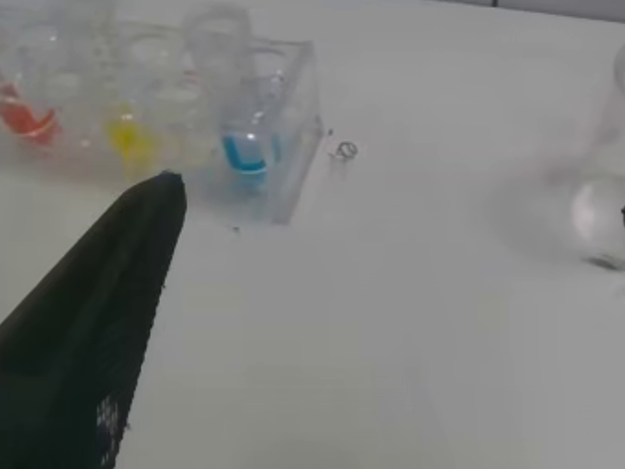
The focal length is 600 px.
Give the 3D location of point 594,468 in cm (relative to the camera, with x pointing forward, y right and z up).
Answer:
(26.4, 13.0, -10.7)

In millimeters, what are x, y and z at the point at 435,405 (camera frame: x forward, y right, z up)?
(288, 60, -84)

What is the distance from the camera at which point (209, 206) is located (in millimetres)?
374

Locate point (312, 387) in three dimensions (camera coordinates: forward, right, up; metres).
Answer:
(0.299, 0.000, -0.076)

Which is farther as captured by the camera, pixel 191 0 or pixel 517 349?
pixel 191 0

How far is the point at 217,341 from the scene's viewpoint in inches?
12.51

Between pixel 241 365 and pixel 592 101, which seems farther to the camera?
pixel 592 101

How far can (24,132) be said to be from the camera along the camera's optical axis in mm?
401

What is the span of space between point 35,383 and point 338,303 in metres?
0.26

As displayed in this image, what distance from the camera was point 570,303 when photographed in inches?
12.40

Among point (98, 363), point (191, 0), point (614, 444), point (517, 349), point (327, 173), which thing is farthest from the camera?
point (191, 0)

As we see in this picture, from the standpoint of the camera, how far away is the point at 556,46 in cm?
44.8

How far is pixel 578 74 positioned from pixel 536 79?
3.3 centimetres

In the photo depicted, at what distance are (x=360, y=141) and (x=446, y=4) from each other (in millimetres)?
178

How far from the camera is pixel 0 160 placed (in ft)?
1.35

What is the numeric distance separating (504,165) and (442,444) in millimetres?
186

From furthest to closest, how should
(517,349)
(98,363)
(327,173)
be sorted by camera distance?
(327,173) > (517,349) > (98,363)

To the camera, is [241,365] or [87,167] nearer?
[241,365]

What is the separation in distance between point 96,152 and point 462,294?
0.25 metres

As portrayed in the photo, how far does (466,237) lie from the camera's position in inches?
13.62

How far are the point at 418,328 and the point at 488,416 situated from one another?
5.7cm

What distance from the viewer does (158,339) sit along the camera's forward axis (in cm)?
32.1

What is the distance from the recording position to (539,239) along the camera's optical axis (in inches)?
13.47
